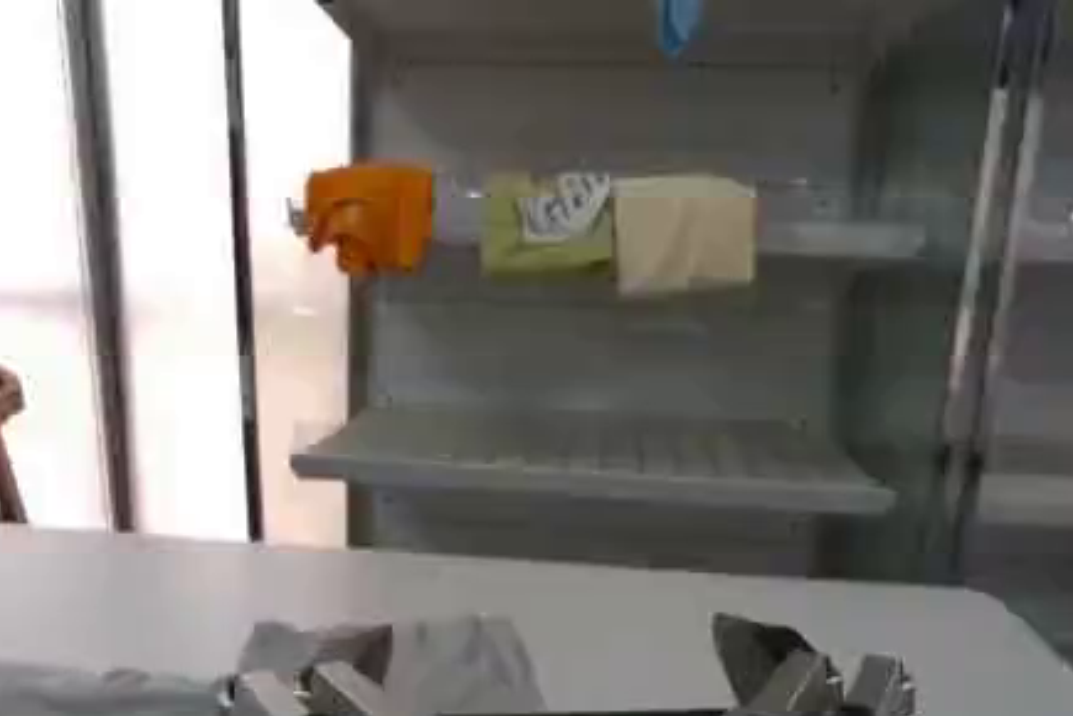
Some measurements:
Set the gripper width for the orange garment: how wide is it? (Unit: inches) Return JSON. Answer: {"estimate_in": 6.9}
Along the viewing direction, how far away is the shelving at <625, 457>? (Unit: inches) Return JSON. Answer: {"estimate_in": 49.7}
Need depth of the orange garment from the camera. (Unit: inches) Return JSON. Answer: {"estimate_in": 44.0}
